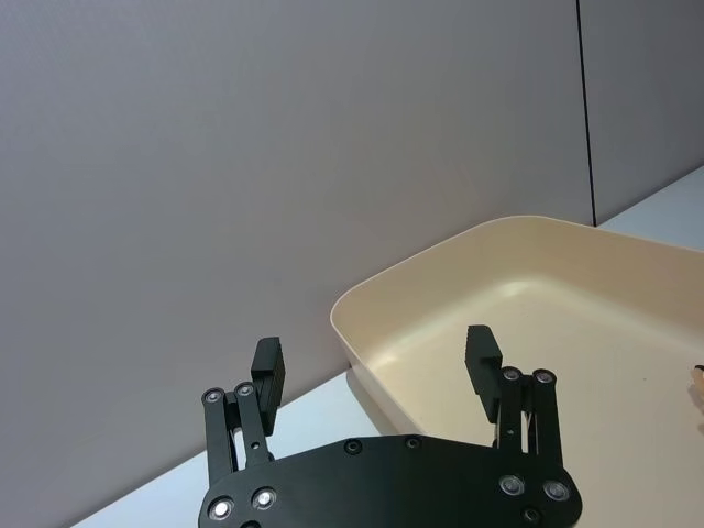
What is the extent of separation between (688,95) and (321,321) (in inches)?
22.60

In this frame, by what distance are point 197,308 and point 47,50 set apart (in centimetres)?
20.1

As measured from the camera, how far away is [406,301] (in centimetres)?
43.5

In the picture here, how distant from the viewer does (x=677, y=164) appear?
0.607m

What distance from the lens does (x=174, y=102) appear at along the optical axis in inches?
12.04

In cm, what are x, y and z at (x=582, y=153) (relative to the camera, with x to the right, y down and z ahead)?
(27.2, -12.4, 51.2)

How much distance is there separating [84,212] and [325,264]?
0.192 metres

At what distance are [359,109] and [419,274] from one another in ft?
0.557

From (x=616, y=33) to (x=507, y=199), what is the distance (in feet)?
0.744

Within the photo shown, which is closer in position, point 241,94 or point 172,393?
point 241,94

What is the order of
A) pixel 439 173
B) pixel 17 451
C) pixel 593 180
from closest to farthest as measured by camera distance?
pixel 17 451
pixel 439 173
pixel 593 180

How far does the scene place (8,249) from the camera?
28.4 cm

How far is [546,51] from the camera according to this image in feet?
1.465

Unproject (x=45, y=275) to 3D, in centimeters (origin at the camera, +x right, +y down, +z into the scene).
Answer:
(-21.3, 1.3, 29.7)

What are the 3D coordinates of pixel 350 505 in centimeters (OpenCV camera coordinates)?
(-0.1, 6.2, 10.7)

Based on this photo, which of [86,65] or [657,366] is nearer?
[86,65]

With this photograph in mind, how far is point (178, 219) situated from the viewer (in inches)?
12.93

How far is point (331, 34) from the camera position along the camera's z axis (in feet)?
1.127

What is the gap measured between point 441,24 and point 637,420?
0.354m

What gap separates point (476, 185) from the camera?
0.453 m

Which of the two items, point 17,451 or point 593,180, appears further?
point 593,180

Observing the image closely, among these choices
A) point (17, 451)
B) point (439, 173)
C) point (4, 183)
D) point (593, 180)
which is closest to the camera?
point (4, 183)

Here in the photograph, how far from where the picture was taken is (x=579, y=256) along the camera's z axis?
408 millimetres
